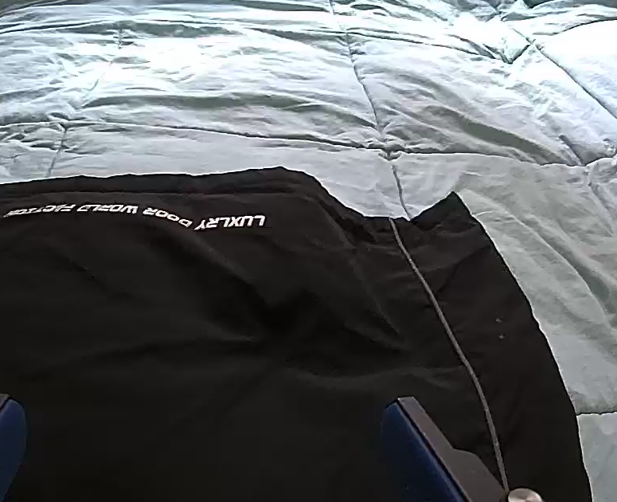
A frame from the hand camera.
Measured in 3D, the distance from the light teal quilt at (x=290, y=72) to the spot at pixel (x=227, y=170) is 24.2 cm.
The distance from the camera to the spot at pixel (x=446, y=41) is 76.8 cm.
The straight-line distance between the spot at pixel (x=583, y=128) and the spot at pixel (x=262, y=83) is 45.2 cm.
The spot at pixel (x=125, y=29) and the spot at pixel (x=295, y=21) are 28.5 cm apart.
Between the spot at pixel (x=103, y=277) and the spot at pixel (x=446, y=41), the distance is 73.2 cm.
